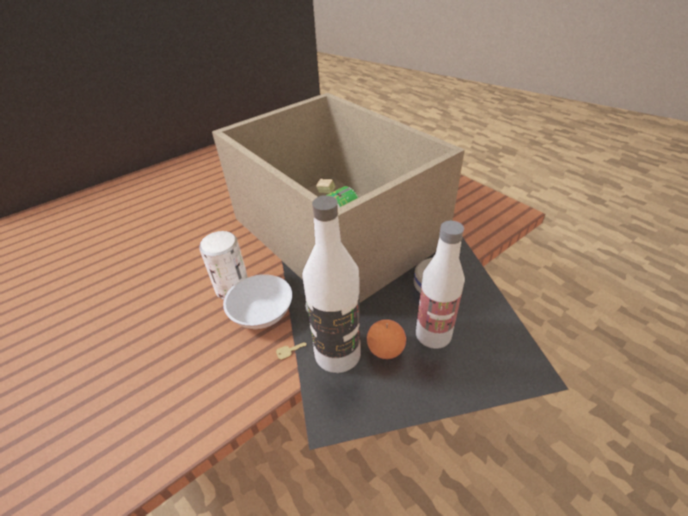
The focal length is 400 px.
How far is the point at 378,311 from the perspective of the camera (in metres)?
0.736

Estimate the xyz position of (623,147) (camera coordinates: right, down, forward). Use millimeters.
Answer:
(1658, -655, 2388)

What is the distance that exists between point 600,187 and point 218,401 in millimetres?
2197

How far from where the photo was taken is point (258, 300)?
764 millimetres

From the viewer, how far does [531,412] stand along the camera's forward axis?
1213mm

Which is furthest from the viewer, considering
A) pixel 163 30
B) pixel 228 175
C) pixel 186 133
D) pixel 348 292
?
pixel 186 133

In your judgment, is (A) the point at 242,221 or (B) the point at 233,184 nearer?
(B) the point at 233,184

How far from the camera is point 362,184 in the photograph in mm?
997

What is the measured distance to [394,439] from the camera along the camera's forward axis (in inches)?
46.07

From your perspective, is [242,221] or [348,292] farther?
[242,221]

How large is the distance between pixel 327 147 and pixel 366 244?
0.444 meters

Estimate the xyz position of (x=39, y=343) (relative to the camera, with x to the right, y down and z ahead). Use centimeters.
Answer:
(-54.1, 15.2, 71.5)

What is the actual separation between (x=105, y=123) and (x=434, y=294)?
0.975 metres

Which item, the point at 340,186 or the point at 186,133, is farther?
the point at 186,133

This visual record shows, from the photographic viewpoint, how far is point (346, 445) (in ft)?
3.810

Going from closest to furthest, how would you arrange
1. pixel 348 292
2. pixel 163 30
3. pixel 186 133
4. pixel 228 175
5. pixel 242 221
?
pixel 348 292
pixel 228 175
pixel 242 221
pixel 163 30
pixel 186 133

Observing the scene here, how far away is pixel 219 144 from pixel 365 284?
414 millimetres

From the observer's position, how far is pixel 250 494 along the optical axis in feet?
3.529

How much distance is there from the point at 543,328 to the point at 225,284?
1179mm

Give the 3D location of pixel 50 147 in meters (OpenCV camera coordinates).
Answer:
(-0.731, -0.275, 1.004)

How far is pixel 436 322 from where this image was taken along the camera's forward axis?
62.8cm

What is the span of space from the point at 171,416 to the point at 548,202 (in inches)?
77.35

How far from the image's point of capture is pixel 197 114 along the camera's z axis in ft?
3.919
